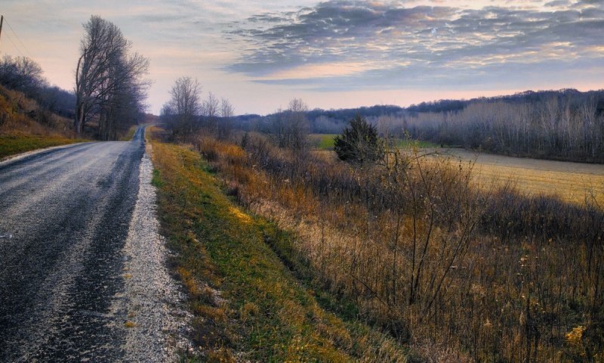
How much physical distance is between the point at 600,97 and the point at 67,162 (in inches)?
3059

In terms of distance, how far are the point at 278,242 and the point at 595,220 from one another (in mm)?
10066

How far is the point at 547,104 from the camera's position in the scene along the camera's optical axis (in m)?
62.2

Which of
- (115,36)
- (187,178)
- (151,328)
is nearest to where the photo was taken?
(151,328)

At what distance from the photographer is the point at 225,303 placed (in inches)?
177

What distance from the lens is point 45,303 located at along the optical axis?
149 inches

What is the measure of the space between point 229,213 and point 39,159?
7.16 m

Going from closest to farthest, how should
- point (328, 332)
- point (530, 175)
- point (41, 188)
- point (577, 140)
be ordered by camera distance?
point (328, 332), point (41, 188), point (530, 175), point (577, 140)

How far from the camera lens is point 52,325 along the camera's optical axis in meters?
3.46

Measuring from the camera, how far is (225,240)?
6.79 metres

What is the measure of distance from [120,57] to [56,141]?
25.3 m

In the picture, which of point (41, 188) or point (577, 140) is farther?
point (577, 140)

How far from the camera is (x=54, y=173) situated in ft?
31.6

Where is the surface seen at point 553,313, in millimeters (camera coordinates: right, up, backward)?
(3956, -2076, -6363)

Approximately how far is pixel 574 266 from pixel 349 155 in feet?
57.7

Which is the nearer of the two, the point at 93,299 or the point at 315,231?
the point at 93,299

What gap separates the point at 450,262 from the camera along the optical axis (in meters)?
6.45

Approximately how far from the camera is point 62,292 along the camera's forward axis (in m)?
4.02

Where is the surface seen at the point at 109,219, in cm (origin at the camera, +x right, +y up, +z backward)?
(-305, -61, -642)

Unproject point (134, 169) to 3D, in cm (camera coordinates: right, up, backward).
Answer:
(-464, 34, -1115)

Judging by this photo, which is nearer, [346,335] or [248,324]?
[248,324]

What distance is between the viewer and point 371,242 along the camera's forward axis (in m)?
8.80

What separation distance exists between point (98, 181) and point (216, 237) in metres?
4.12
